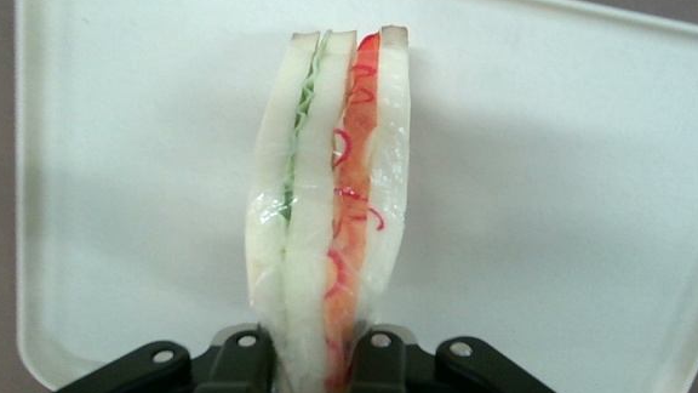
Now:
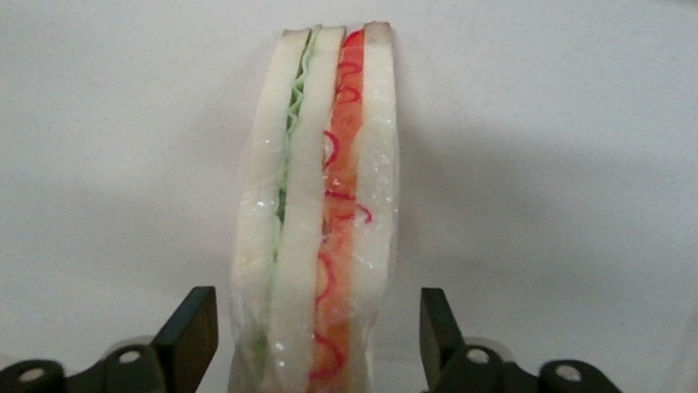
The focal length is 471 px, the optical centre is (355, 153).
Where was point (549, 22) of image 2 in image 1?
[562, 62]
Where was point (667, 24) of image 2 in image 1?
[661, 63]
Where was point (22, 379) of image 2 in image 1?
on the gripper
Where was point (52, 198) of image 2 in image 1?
[123, 220]
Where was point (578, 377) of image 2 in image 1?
on the gripper
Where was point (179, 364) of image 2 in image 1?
on the gripper
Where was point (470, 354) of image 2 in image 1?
on the gripper
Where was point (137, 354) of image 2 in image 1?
on the gripper
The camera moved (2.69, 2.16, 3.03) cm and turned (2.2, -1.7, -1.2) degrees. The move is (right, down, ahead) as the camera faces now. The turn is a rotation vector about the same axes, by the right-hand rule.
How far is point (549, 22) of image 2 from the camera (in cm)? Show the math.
In image 1: (562, 62)
Lens distortion: small
Without the rotation = (562, 62) rotated by (-2.2, 1.7, 1.2) degrees = (579, 84)
Shift in y = 84 − 22 = 62 px
Pixels from centre = 84 − 153 = -69 px
Depth = (focal length × move down − pixels from centre × move ahead) / shift = (471 × 2.16 − (-69) × 3.03) / 62 = (1017.36 − (-209.07)) / 62 = 1226.43 / 62 = 19.8 cm
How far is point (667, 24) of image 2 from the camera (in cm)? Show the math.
In image 1: (661, 63)
Lens distortion: small
Without the rotation = (661, 63) rotated by (-2.2, 1.7, 1.2) degrees = (681, 87)
Shift in y = 87 − 24 = 63 px
Pixels from centre = 87 − 153 = -66 px
Depth = (focal length × move down − pixels from centre × move ahead) / shift = (471 × 2.16 − (-66) × 3.03) / 63 = (1017.36 − (-199.98)) / 63 = 1217.34 / 63 = 19.3 cm
